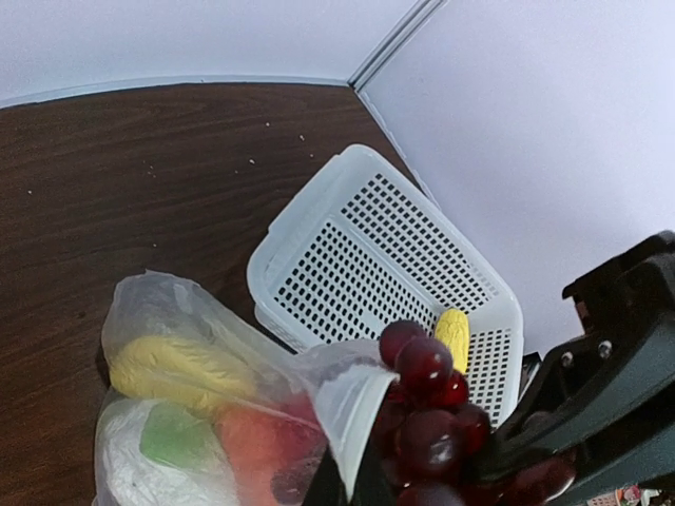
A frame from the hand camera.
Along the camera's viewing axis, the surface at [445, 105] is 0.628 m out.
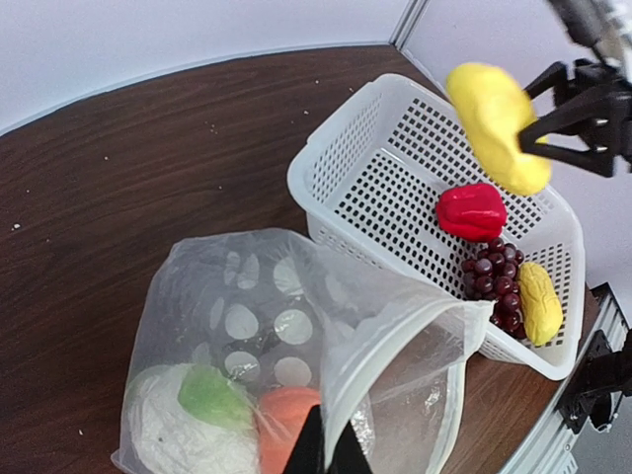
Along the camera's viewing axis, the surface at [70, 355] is 0.238 m out.
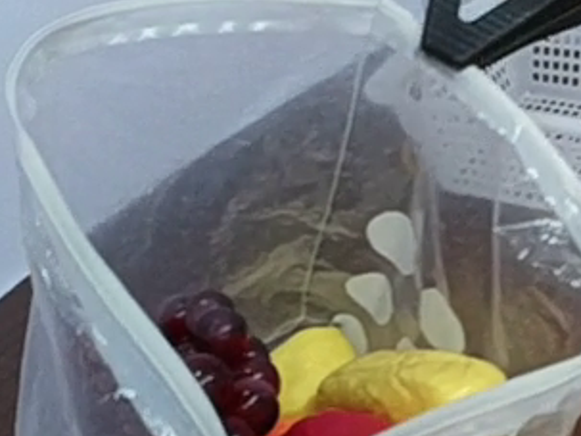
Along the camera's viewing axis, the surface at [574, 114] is 0.565 m out.
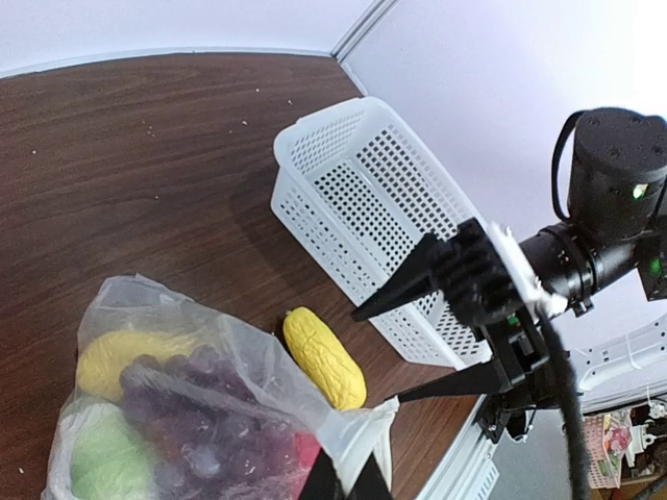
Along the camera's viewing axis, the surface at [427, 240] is 0.205 m out.
